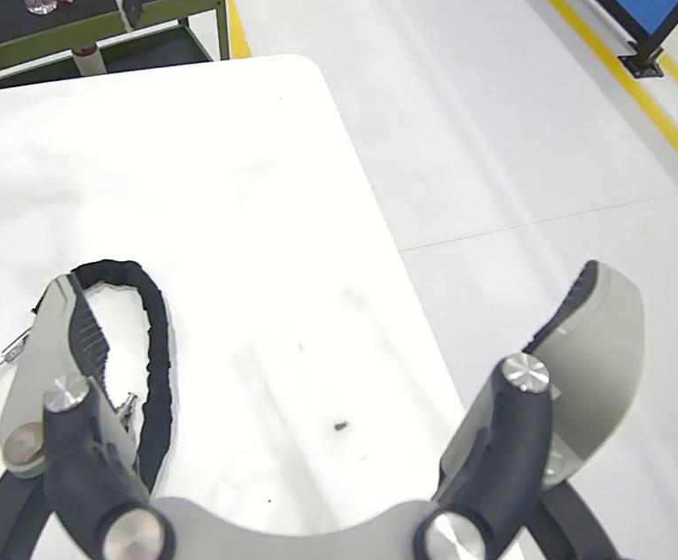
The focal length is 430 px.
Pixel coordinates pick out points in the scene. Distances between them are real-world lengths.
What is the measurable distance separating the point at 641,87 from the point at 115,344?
7.594ft

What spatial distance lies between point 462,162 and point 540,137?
14.58 inches

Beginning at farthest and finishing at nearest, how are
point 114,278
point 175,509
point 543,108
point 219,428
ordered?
point 543,108, point 114,278, point 219,428, point 175,509

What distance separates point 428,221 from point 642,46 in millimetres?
1504

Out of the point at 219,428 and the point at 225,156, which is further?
the point at 225,156

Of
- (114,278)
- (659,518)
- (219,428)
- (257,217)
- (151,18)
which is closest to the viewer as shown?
(219,428)

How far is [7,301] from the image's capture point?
18.01 inches

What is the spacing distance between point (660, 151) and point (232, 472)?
78.81 inches

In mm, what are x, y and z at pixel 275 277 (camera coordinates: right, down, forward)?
(-84, -1, 521)

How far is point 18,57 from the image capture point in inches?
32.75

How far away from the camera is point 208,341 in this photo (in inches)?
18.71

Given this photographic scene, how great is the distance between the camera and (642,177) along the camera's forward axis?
1.604 metres

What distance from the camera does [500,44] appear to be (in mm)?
1849

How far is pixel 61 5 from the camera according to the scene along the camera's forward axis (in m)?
0.931

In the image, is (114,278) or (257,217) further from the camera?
(257,217)

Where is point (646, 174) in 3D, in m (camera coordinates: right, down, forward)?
(1.159, -0.395, 1.615)

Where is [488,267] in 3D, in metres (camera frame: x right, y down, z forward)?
(0.447, -0.033, 1.333)

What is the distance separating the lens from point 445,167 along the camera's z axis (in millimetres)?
1486

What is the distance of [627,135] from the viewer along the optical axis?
1.696 m

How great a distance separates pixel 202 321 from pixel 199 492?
17.6cm

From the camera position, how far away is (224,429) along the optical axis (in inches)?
17.31

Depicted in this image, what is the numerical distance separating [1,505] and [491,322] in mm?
1282

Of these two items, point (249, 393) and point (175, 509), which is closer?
point (175, 509)
